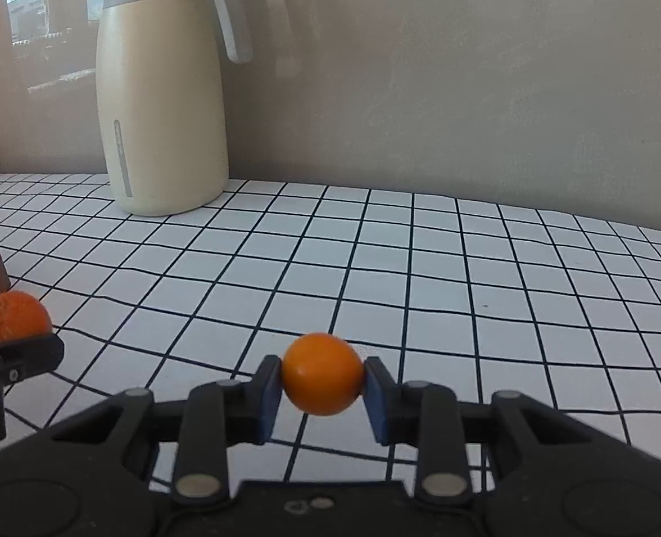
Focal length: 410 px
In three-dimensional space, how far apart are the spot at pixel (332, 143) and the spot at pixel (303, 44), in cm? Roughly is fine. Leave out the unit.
12
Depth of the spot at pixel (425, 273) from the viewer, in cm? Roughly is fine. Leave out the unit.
32
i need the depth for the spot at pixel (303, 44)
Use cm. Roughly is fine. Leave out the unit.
40
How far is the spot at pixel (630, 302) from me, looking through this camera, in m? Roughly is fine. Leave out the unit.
0.28
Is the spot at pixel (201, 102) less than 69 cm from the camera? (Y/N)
Y
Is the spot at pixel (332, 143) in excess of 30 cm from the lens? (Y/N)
Y
